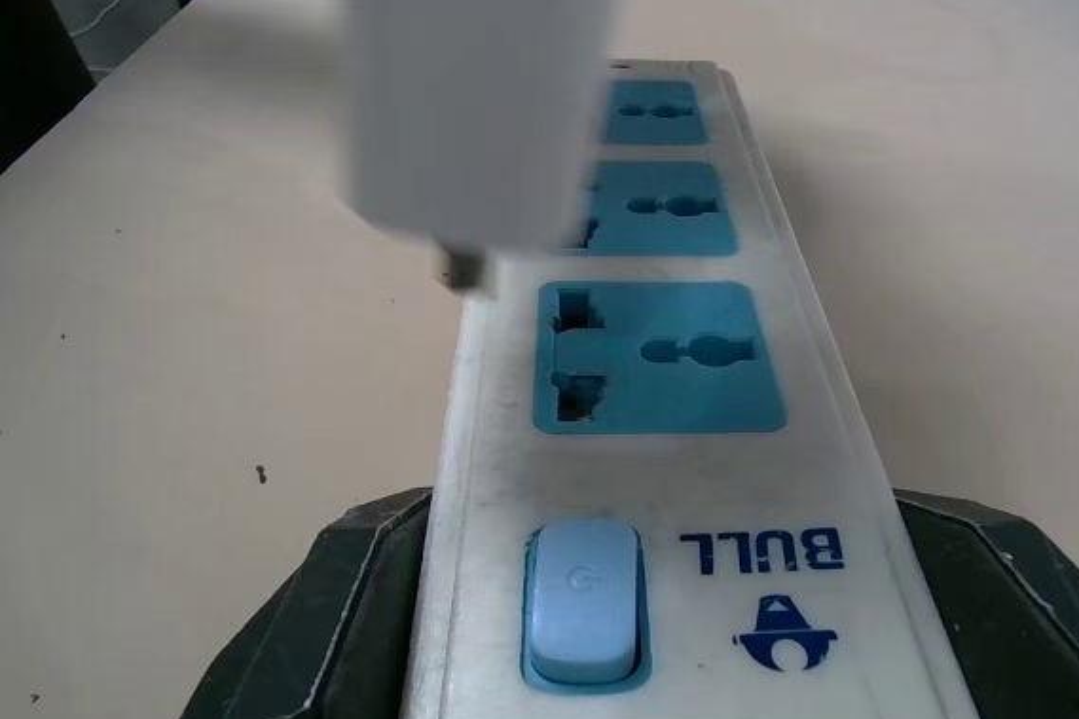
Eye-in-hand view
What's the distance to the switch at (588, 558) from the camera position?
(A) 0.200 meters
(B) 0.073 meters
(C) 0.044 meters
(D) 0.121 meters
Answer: B
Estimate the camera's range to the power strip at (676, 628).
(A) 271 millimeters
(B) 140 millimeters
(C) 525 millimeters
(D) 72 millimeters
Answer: D
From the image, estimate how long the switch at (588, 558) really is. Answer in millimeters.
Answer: 16 millimeters
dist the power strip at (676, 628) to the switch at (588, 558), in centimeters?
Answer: 1.1 centimeters
